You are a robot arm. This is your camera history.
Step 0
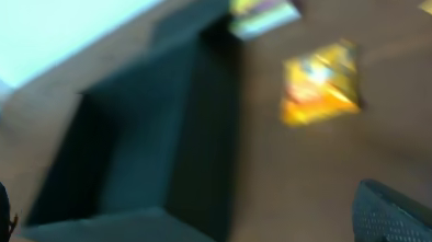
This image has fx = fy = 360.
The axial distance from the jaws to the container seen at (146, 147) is 11 in.
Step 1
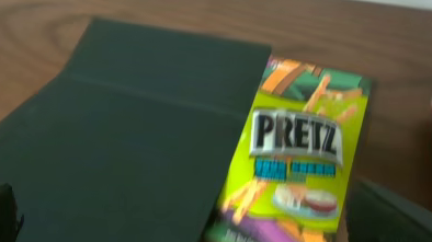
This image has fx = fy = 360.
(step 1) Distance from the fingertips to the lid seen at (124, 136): 8 in.
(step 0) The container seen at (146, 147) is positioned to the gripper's left.
